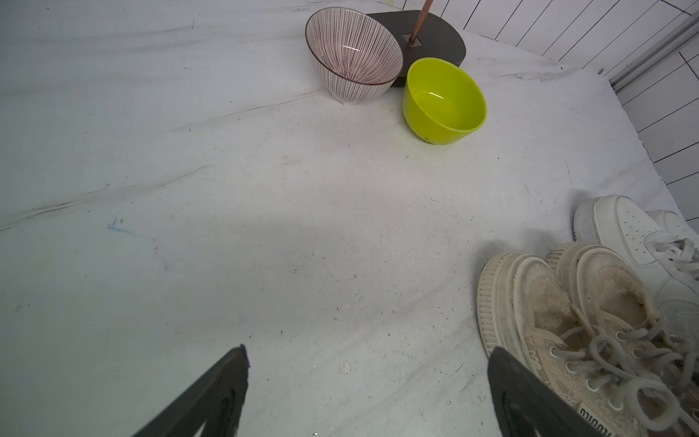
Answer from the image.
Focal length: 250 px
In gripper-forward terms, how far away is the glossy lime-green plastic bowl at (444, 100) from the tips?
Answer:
Approximately 32.6 centimeters.
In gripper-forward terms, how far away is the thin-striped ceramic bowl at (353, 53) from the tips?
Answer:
Approximately 31.3 centimeters.
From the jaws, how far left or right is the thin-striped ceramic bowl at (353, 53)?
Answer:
0.7 centimeters to the left.
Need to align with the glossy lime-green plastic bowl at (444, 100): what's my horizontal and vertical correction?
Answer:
12.4 centimeters to the right, 7.1 centimeters up.
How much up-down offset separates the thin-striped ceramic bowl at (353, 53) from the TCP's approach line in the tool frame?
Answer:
12.4 centimeters up.
